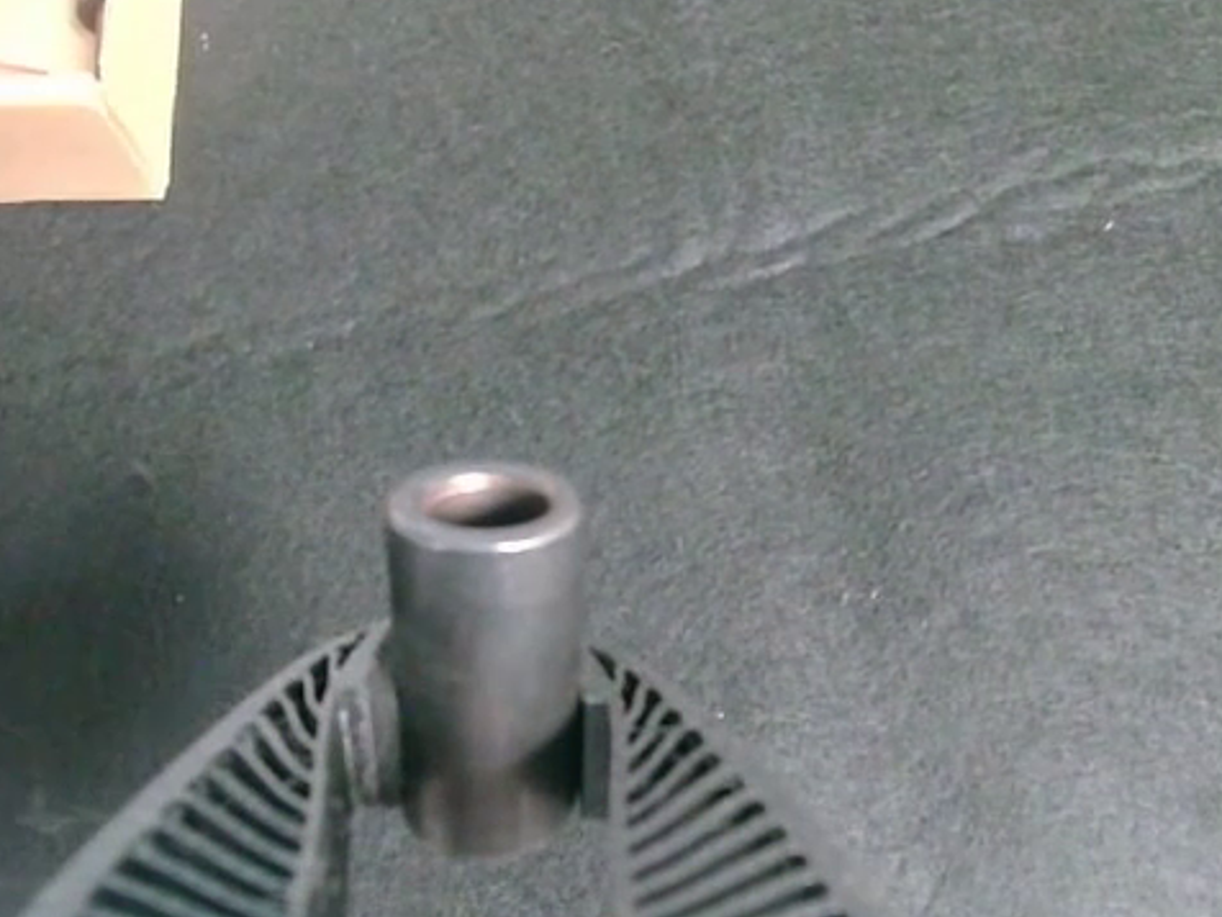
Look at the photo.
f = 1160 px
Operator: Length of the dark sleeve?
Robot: From one end to the other, the dark sleeve is roughly 4.2 centimeters.
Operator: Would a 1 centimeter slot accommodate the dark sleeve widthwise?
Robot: no
